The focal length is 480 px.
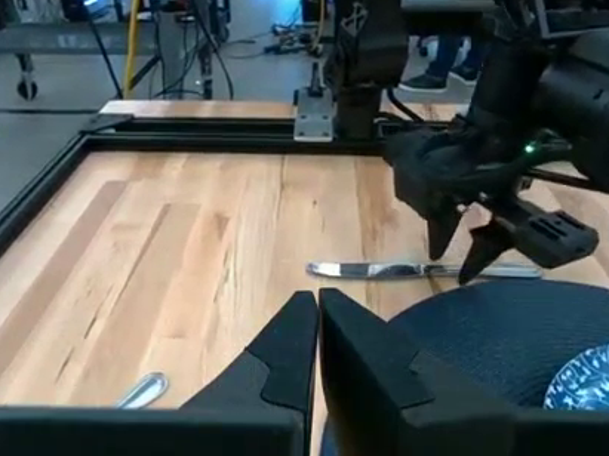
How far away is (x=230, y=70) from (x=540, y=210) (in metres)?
3.23

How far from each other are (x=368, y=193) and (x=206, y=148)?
229 millimetres

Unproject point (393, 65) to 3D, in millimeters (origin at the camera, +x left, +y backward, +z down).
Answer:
(-102, -562, -187)

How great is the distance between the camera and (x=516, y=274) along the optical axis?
0.46 m

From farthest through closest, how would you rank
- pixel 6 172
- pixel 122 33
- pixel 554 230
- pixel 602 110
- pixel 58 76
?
pixel 58 76, pixel 122 33, pixel 6 172, pixel 554 230, pixel 602 110

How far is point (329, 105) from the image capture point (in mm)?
715

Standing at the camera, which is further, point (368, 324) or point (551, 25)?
point (551, 25)

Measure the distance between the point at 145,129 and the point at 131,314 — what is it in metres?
0.35

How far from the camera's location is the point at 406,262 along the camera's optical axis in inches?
18.44

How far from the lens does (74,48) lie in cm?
263.1

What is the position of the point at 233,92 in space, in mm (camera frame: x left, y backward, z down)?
(444, -2958, -840)

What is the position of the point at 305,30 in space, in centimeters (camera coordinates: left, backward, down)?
(-0.7, -363.0, -149.2)

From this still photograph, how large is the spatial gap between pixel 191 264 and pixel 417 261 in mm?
218

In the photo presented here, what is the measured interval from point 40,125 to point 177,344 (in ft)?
8.92

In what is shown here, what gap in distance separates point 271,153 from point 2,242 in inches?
13.24

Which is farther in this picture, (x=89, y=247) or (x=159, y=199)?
(x=159, y=199)

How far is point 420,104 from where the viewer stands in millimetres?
773

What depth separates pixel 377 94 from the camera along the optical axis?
60.6cm

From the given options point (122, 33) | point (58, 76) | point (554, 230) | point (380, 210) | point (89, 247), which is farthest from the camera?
point (58, 76)

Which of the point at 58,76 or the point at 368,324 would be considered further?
the point at 58,76

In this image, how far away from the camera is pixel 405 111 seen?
681 millimetres

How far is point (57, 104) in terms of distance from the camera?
2.85m

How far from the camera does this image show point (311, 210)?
1.761 feet
